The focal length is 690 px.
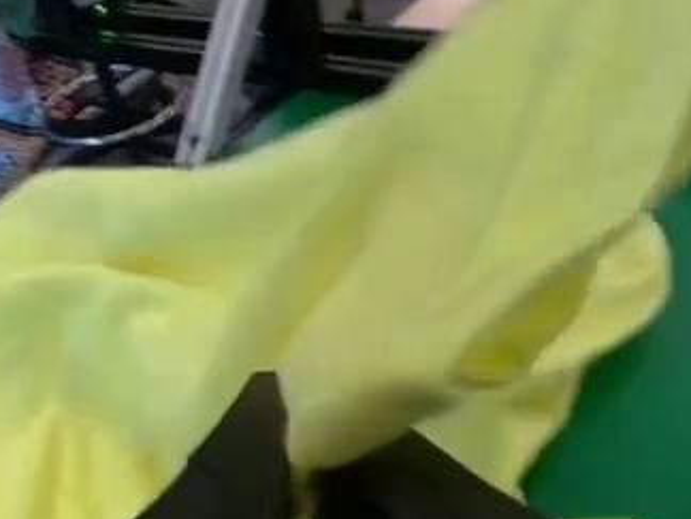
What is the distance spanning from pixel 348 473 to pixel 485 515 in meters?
0.018

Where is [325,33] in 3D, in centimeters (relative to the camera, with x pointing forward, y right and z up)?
(48.7, -1.6, 15.4)

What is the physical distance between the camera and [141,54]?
22.06 inches

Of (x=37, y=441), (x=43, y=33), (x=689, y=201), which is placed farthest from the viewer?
(x=43, y=33)

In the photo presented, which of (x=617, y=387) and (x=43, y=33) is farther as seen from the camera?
(x=43, y=33)

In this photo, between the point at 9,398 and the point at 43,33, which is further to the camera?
the point at 43,33

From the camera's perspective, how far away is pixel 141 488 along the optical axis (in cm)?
21.9

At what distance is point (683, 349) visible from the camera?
28.7cm

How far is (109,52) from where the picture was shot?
585 millimetres

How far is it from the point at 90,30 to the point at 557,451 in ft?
1.737

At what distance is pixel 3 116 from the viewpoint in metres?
2.156

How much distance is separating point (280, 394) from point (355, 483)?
0.023m

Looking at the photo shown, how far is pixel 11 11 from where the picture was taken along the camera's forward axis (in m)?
2.074

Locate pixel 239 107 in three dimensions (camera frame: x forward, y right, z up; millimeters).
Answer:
(464, -72, 101)

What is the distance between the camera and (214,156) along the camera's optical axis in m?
0.434

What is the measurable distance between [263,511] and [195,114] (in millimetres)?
398

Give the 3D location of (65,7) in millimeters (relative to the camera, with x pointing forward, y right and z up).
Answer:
(585, -246, 222)

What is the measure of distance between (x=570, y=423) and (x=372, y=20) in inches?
13.94

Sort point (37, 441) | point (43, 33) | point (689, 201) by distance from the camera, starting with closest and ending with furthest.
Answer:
1. point (37, 441)
2. point (689, 201)
3. point (43, 33)

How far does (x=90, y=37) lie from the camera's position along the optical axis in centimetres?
59.2

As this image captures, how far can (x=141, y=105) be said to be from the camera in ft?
6.940

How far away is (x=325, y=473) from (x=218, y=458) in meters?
0.016
